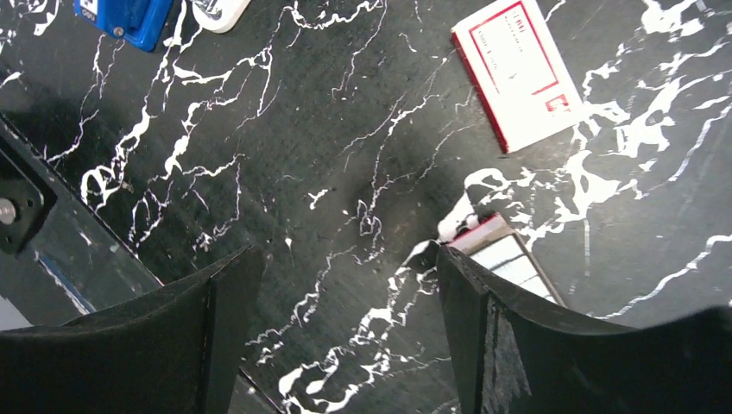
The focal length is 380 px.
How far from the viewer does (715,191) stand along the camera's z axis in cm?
17.7

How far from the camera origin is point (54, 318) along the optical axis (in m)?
0.301

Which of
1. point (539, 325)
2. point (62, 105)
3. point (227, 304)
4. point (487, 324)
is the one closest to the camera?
point (539, 325)

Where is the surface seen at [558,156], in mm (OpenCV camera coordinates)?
(99, -28, 192)

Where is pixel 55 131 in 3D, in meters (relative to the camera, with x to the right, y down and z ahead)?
(-0.230, -0.059, 0.273)

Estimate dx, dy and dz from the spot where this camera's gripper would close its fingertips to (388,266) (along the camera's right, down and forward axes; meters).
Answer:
(0.021, 0.015, 0.074)

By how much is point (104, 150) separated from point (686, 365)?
321 mm

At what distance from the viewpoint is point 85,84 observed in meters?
0.259

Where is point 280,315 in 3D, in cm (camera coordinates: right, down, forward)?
(-5.7, 6.9, 24.7)

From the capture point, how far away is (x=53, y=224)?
0.289m

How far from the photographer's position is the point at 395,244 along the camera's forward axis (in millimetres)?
220

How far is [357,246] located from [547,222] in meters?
0.106

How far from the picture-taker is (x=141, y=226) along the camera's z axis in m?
0.265

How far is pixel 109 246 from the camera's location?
0.912 feet

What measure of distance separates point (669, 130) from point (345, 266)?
0.182 metres

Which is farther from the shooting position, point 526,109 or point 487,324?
point 526,109

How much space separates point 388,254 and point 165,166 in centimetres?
16.3

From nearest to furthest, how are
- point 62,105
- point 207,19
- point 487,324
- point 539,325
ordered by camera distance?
1. point 539,325
2. point 487,324
3. point 207,19
4. point 62,105

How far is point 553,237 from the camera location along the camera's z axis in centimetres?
19.8

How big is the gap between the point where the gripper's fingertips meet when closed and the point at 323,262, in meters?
0.088

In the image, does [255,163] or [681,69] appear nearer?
[681,69]

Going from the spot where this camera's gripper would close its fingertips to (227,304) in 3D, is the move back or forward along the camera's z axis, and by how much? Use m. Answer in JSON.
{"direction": "back", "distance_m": 0.036}

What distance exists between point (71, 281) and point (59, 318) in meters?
0.036

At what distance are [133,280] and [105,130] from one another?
0.362 feet

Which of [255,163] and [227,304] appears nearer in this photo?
[227,304]

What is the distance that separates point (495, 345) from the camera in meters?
0.084

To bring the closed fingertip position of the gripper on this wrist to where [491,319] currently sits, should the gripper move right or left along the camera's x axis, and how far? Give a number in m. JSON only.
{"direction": "right", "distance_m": 0.037}
